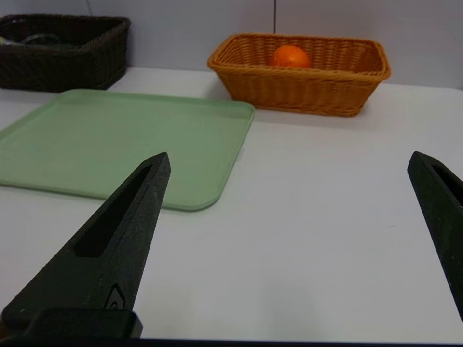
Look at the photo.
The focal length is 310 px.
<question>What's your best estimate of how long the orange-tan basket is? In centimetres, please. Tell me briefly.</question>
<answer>I make the orange-tan basket about 26 centimeters.</answer>
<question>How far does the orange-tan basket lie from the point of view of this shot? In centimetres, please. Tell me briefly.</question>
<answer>49 centimeters.</answer>
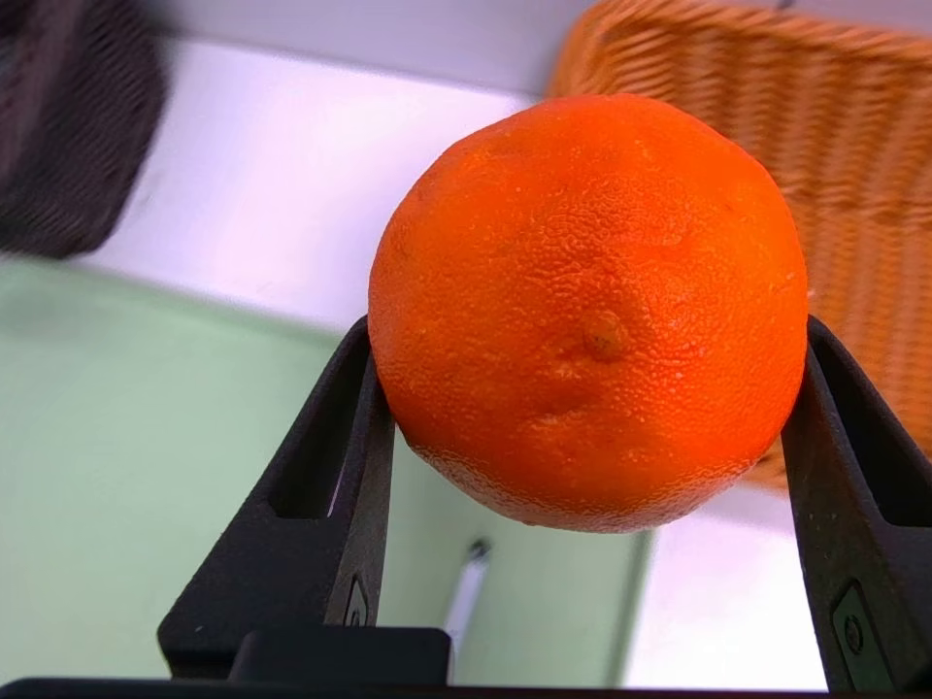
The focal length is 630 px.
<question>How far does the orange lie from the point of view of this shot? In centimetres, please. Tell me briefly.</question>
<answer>8 centimeters.</answer>
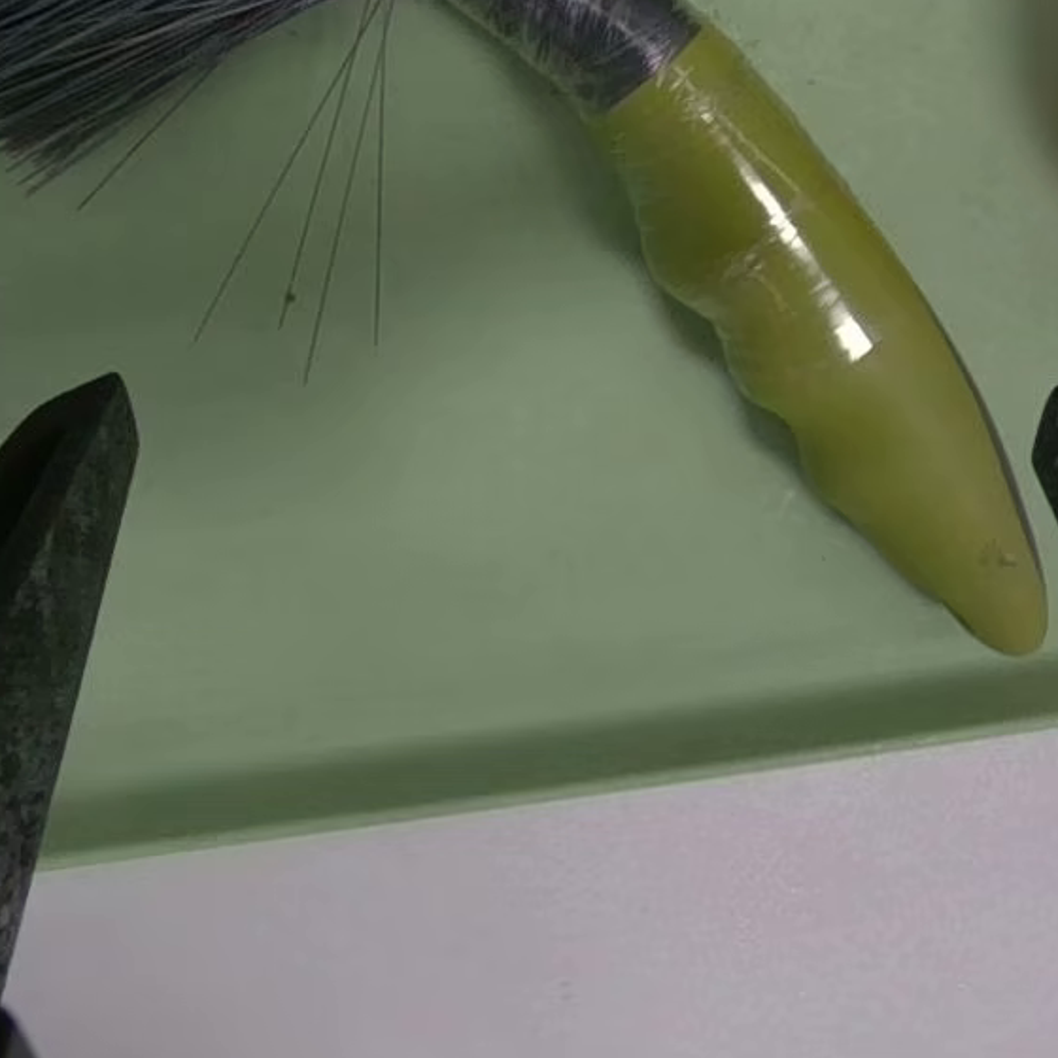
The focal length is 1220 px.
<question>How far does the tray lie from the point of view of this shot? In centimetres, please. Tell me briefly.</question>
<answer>21 centimeters.</answer>
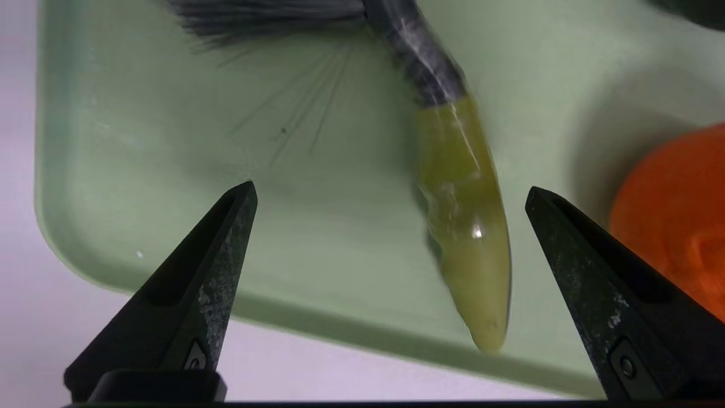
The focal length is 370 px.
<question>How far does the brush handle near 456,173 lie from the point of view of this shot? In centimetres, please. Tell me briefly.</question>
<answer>13 centimeters.</answer>
